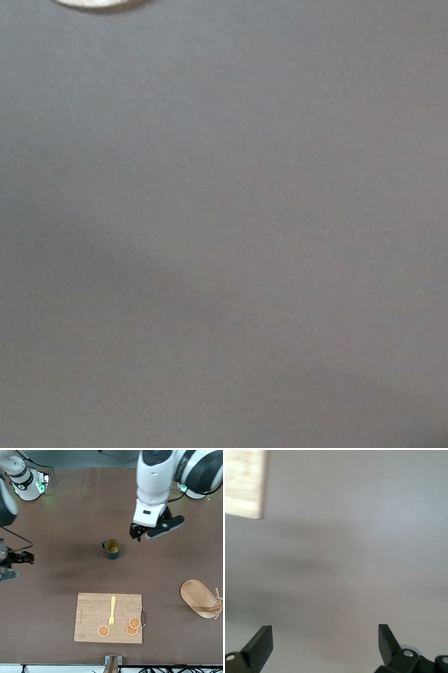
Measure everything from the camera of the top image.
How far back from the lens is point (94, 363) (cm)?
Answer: Point (94, 363) is at a depth of 54.3 cm.
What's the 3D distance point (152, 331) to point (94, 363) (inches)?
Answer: Measured in 3D, the distance from point (152, 331) to point (94, 363) is 1.8 in.
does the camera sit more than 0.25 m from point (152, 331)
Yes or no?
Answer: Yes.
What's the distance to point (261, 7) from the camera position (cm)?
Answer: Along the camera's viewing axis, point (261, 7) is 51.0 cm out.
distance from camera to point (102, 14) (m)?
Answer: The camera sees point (102, 14) at a depth of 0.536 m.
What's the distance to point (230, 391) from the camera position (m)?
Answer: From the viewpoint of this photo, point (230, 391) is 0.520 m away.
